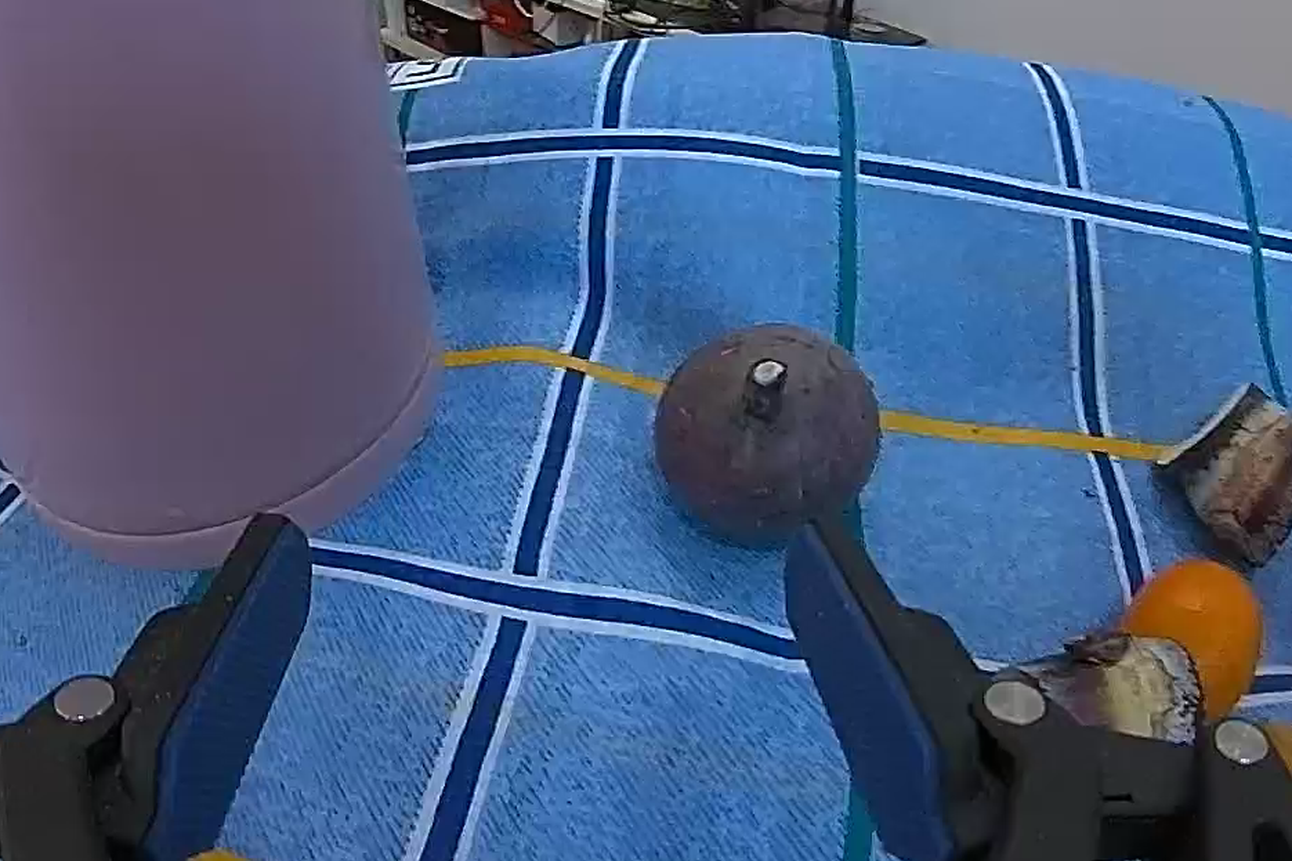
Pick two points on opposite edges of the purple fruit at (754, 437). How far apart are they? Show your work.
True size ≈ 4.9 cm
Endpoints: (670, 489), (862, 371)
Size in the image = √((862 − 670)² + (489 − 371)²) = 225 px
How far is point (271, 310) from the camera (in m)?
0.17
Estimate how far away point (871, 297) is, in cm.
23.3
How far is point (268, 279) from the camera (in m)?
0.17
